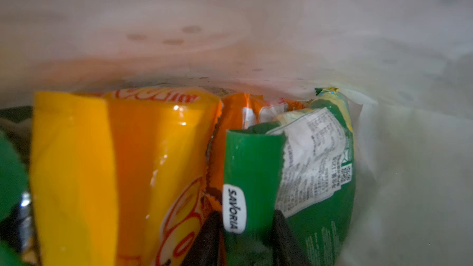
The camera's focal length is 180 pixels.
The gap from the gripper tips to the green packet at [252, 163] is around 3.8cm.
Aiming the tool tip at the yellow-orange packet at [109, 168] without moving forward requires 4.8cm left and 4.3cm up.
